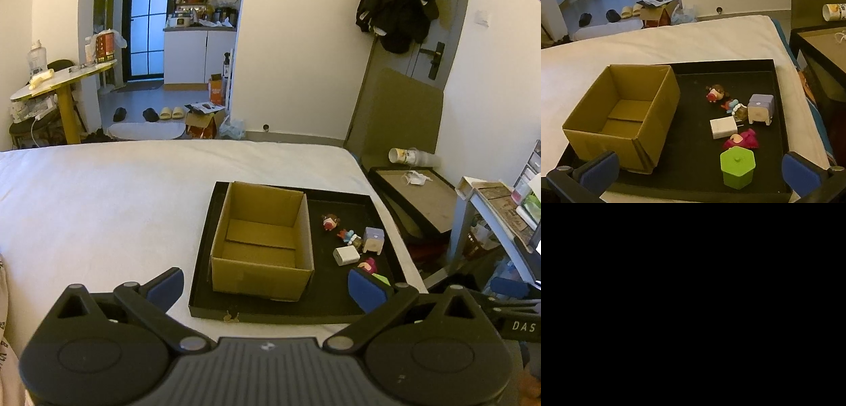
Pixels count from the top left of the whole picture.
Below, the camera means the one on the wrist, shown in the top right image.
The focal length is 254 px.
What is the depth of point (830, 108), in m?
0.540
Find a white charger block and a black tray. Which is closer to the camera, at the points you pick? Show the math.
White charger block: at (723, 127), depth ≈ 45.4 cm
Black tray: at (693, 187), depth ≈ 38.8 cm
Comparison: 38.8 < 45.4
Closer: black tray
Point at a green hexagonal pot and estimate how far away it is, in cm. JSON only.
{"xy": [737, 168], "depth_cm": 34.9}
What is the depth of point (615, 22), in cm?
202.4
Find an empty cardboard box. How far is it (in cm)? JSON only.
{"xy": [624, 119], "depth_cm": 50.6}
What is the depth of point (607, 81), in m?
0.515
